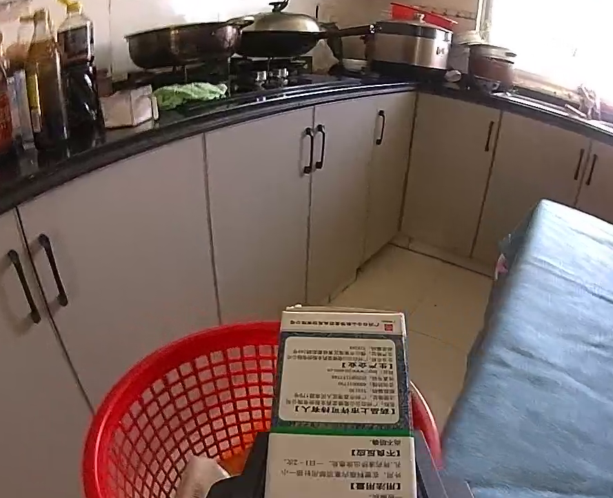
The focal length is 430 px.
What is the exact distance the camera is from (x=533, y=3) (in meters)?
1.672

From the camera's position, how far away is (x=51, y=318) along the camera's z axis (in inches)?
23.50

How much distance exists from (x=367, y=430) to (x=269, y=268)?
1.048 m

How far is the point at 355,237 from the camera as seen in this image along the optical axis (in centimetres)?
154.4

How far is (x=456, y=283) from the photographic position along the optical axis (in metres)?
1.677

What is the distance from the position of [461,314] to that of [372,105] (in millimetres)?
819

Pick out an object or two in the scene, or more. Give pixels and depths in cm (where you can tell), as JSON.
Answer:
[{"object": "red mesh basket", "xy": [176, 419]}, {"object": "white-and-green printed carton", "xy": [343, 426], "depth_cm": 9.3}]

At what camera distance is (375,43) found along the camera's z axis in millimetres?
1640

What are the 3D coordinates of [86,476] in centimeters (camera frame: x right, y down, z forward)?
(-12.3, 11.6, 18.3)

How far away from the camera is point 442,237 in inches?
71.09

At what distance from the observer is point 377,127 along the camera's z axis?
1.420m

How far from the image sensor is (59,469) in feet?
2.105

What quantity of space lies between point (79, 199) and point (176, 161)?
0.208m

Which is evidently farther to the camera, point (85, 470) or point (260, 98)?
point (260, 98)

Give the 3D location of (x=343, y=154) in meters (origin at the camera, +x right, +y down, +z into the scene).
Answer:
(0.107, -0.291, 1.278)

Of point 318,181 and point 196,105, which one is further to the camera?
point 318,181

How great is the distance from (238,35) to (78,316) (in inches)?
29.39

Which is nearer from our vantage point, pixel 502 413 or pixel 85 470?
pixel 85 470
